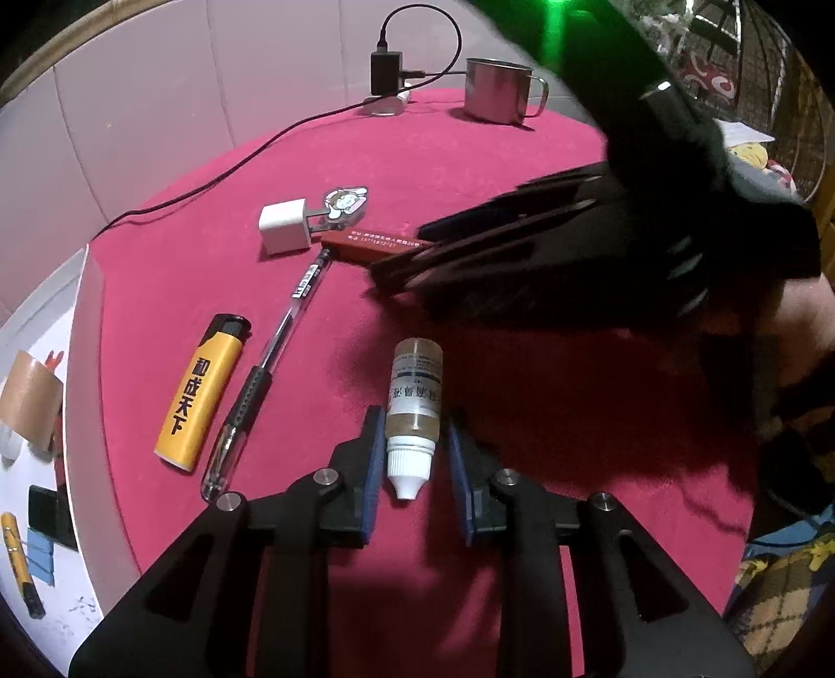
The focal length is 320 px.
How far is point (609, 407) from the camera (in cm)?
12.7
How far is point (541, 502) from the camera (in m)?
0.067
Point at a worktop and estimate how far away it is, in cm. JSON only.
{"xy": [470, 172], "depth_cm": 25.0}
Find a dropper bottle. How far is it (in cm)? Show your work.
Position in the image: (414, 412)
Endpoints: (386, 417), (440, 421)
Apparent span = √((440 − 386)² + (421 − 417)²) = 54 px
Real span ≈ 1.9 cm
Depth = focal length × real span / apparent span = 320 × 1.9 / 54 = 11.3 cm
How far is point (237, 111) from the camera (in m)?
0.285
